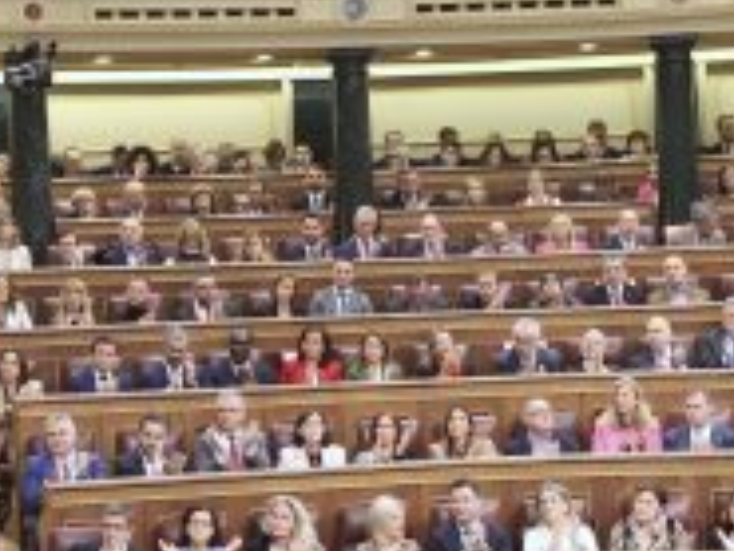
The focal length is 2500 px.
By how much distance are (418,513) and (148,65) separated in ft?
28.2

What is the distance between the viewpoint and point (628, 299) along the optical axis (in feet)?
44.9

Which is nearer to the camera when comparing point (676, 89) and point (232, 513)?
point (232, 513)

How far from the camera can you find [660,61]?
1726 cm

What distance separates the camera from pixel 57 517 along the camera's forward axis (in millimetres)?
9916

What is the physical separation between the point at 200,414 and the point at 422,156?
7782 millimetres

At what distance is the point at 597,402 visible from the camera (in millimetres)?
11555

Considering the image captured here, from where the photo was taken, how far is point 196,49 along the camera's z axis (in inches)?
666

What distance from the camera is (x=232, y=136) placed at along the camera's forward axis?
19.8 metres

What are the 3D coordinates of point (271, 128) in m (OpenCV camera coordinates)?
(-0.76, -1.17, 19.84)

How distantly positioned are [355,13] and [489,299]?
4019 mm

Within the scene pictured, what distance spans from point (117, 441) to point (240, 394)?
66 cm

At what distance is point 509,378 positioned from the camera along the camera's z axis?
1153 cm

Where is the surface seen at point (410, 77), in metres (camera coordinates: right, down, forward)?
(0.35, -1.59, 20.07)

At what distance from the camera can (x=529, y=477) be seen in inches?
405

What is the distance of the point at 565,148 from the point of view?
62.0ft

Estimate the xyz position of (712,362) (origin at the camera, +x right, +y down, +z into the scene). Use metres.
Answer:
(1.67, 0.42, 12.19)

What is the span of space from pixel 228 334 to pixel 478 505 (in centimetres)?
302

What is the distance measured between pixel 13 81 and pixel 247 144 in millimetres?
3777
